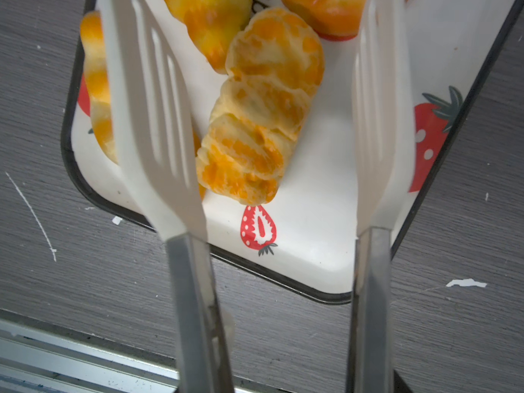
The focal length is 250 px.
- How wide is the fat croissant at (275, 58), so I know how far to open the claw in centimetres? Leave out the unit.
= 5.3
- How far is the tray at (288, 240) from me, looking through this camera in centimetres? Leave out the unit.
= 21.4
